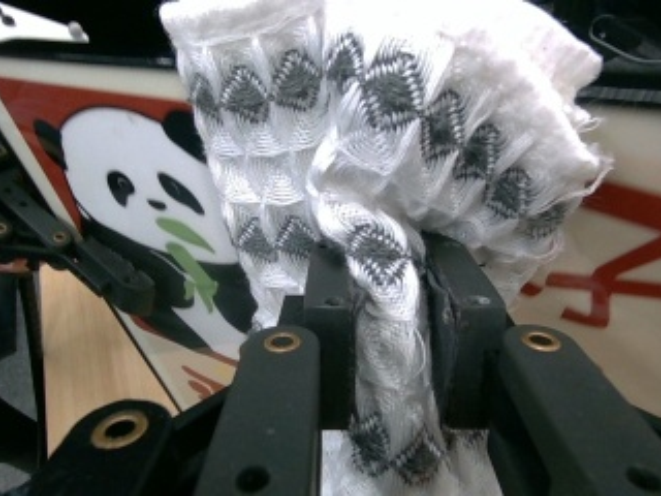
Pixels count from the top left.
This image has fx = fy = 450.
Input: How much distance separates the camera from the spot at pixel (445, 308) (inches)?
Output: 3.1 in
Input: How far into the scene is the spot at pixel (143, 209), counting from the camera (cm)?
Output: 17.2 cm
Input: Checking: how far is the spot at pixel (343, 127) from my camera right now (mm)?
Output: 78 mm
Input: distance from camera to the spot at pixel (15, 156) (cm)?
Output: 18.9 cm
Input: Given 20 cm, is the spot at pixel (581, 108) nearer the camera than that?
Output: Yes
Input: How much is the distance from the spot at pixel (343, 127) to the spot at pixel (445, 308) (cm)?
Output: 3.6 cm
